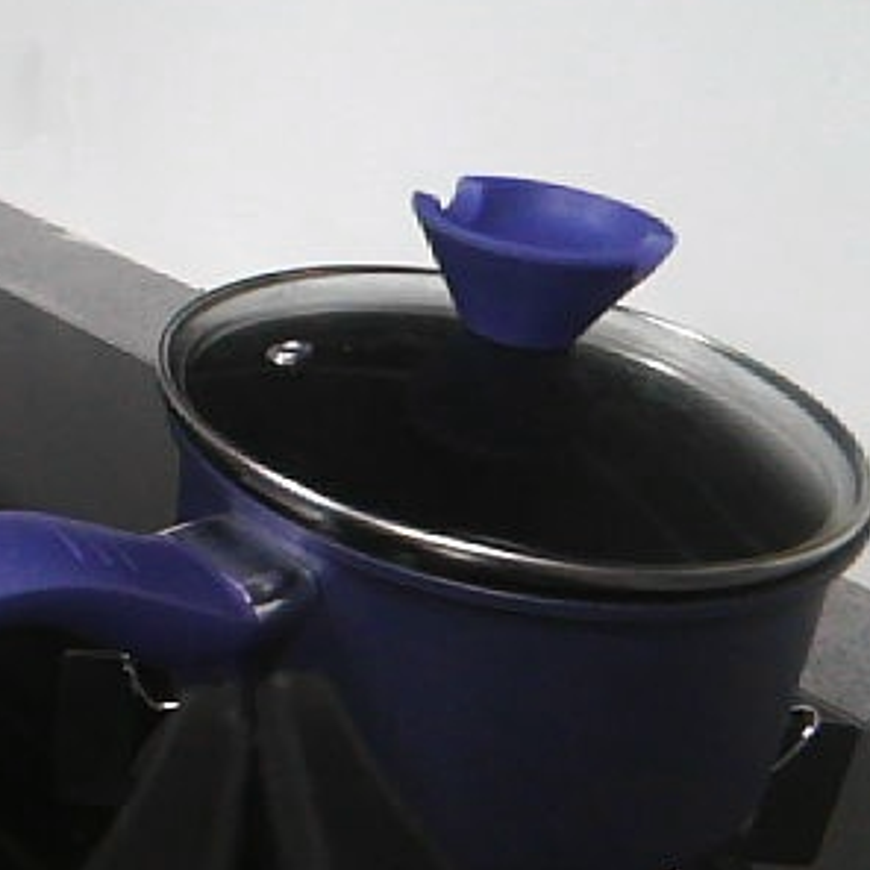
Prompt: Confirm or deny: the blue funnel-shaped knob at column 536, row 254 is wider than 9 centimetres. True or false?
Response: false

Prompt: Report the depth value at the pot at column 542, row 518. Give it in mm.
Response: 300 millimetres

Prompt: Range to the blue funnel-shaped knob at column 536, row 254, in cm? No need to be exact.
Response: 32 centimetres

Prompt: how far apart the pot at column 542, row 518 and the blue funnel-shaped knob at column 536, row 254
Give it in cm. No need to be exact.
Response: 6 centimetres

